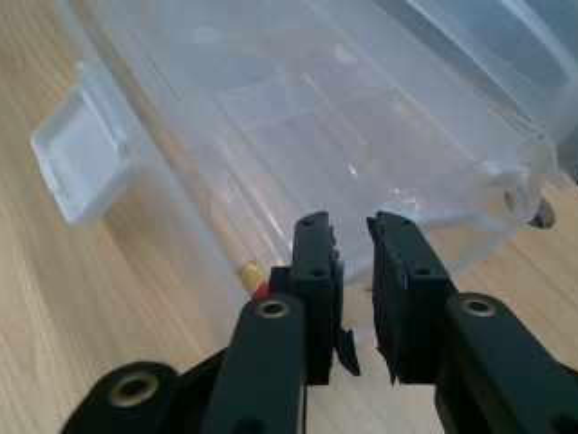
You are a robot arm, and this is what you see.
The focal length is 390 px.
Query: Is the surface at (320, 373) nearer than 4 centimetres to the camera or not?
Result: no
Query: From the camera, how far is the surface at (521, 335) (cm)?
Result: roughly 6.1 centimetres
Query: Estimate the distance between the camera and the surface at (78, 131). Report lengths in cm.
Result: roughly 21.6 centimetres
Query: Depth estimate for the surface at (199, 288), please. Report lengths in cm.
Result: roughly 25.2 centimetres
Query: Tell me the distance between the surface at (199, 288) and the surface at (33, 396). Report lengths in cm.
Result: roughly 9.7 centimetres
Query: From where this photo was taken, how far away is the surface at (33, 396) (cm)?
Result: roughly 20.4 centimetres
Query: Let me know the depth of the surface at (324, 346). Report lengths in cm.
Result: roughly 8.0 centimetres
